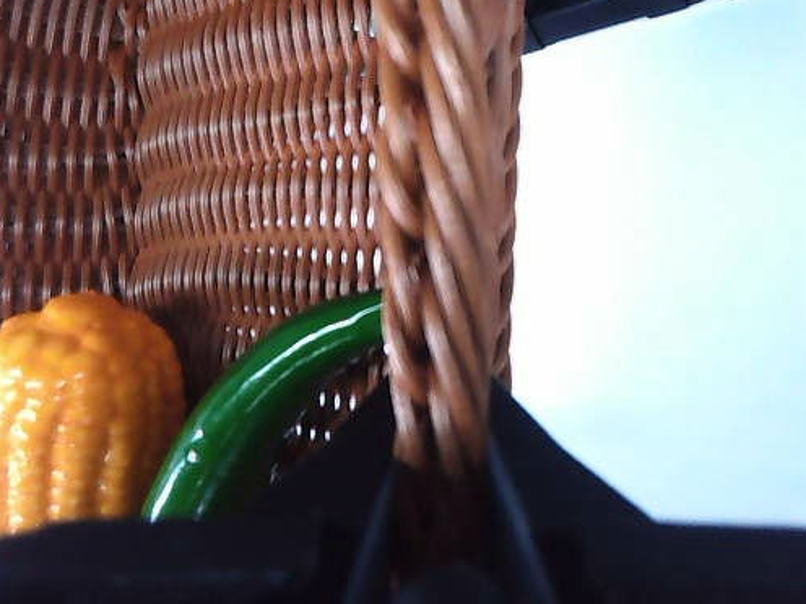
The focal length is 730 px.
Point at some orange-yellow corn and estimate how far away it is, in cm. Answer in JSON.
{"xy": [70, 411], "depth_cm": 17.3}
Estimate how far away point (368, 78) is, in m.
0.18
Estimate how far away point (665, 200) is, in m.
0.39
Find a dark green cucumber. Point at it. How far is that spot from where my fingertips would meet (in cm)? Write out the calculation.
Where the fingertips would meet: pixel (444, 413), depth ≈ 12.3 cm
Dark green cucumber: pixel (255, 405), depth ≈ 14.9 cm
Ahead = object depth − fingertip depth = 14.9 − 12.3 = 2.6 cm
Right of the fingertips ≈ -3.8 cm
Down from the fingertips ≈ 0.4 cm
Straight-line distance = √(ahead² + right² + down²) = √(2.6² + (-3.8)² + 0.4²) = 4.6 cm
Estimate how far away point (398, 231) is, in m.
0.10
